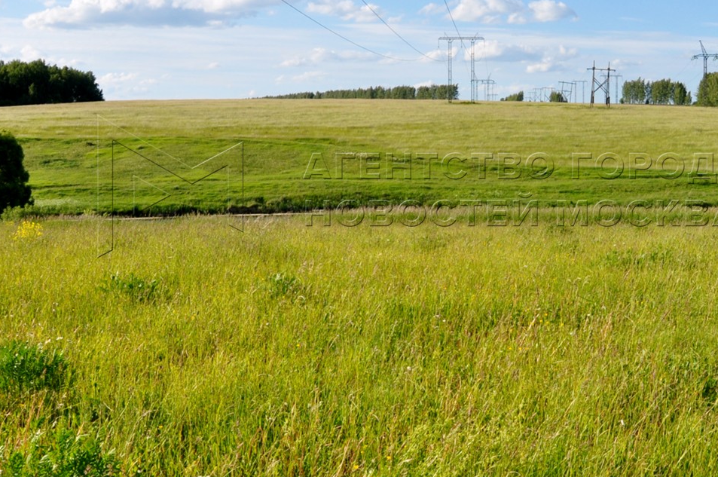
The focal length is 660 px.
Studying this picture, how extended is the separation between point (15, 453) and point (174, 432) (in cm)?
95

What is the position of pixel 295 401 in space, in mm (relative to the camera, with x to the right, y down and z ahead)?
(-351, 981, 4230)

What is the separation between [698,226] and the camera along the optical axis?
60.8ft

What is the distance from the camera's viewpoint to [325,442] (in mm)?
3692

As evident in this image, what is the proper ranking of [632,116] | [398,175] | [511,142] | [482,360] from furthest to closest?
1. [632,116]
2. [511,142]
3. [398,175]
4. [482,360]

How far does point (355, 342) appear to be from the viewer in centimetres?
538

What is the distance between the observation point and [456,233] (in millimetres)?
13480

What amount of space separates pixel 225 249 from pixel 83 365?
538 centimetres

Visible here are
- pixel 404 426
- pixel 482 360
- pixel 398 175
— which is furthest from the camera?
pixel 398 175

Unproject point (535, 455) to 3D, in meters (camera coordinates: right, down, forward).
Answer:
(0.89, 1.08, 3.27)

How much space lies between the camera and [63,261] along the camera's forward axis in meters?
9.51

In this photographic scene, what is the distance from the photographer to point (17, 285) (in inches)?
312

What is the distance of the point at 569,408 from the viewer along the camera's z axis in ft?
12.4

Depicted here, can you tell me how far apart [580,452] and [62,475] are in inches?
93.1

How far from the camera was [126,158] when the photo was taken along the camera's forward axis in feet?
162

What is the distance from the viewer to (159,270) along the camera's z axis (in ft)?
27.9

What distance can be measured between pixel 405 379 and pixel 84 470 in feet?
6.53

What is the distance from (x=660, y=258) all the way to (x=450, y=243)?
366 cm

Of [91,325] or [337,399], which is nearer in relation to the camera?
[337,399]

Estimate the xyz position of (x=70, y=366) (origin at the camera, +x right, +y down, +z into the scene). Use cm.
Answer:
(-197, 88, 512)

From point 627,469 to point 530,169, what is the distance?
39497 millimetres

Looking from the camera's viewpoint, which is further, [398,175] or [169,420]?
[398,175]

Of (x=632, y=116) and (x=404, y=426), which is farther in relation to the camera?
(x=632, y=116)
